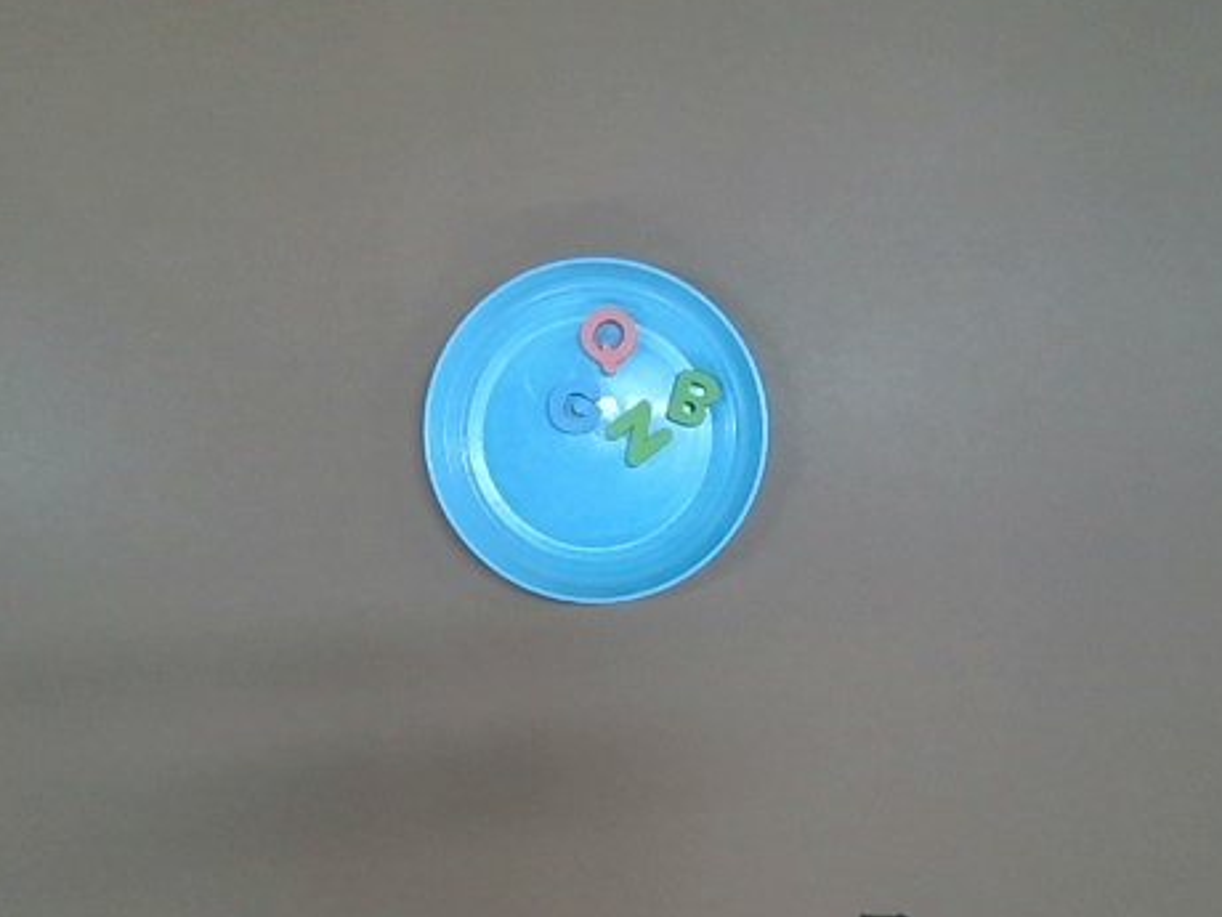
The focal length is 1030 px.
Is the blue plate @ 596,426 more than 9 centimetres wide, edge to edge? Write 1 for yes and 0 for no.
1
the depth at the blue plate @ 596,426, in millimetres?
Somewhere near 609 millimetres.
